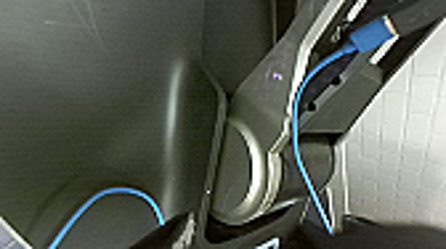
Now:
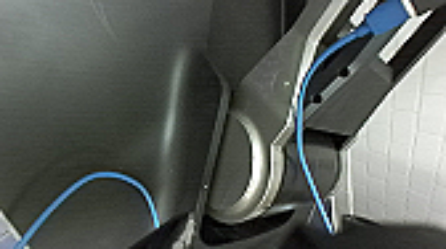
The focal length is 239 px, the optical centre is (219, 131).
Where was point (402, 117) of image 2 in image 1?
[393, 99]
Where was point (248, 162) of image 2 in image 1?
[248, 170]
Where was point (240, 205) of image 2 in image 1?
[242, 207]
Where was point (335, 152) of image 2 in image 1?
[330, 147]
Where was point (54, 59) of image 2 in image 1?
[52, 84]
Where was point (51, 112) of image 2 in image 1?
[55, 136]
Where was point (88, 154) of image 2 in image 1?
[94, 172]
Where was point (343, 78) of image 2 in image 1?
[335, 86]
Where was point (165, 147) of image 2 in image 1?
[167, 156]
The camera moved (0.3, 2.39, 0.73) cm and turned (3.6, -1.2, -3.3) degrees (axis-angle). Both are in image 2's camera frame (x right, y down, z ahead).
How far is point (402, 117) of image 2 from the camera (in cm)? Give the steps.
Same point in image 1: (393, 99)
Lens distortion: small
Without the rotation = (393, 99) rotated by (-3.6, 1.2, 3.3) degrees = (401, 124)
Parallax in y = 124 - 117 = 7 px, too small to triangulate
Estimated depth ~ 86.5 cm
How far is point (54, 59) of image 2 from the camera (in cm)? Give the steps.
Same point in image 1: (52, 84)
Lens distortion: small
Without the rotation = (52, 84) rotated by (-3.6, 1.2, 3.3) degrees = (64, 91)
Parallax in y = 91 - 59 = 32 px
Pixels from centre = 91 - 131 = -40 px
Depth = (focal length * move down - pixels from centre * move ahead) / parallax = (239 * 2.39 - (-40) * 0.73) / 32 = (571.21 - (-29.2)) / 32 = 600.41 / 32 = 18.8 cm
